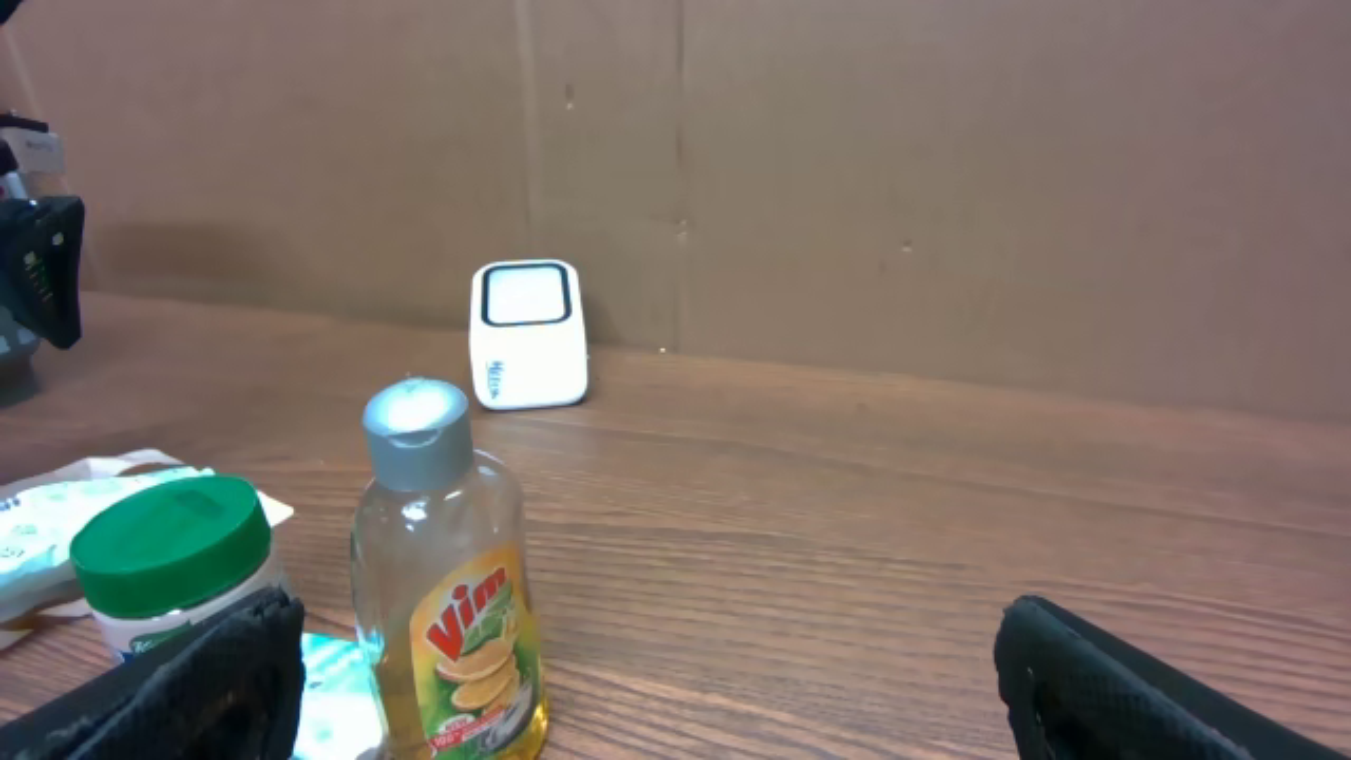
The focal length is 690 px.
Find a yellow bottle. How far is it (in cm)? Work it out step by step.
Pixel: (448, 632)
Edges: (354, 583), (523, 561)
Size in pixels = √((523 − 354)² + (583 − 561)²) = 170 px
Actual size ≈ 5.6 cm
Distance from the camera = focal length × actual size / size in pixels = 690 × 5.6 / 170 = 22.7 cm
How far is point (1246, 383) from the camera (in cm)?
53.5
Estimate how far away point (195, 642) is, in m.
0.074
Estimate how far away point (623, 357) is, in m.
0.649
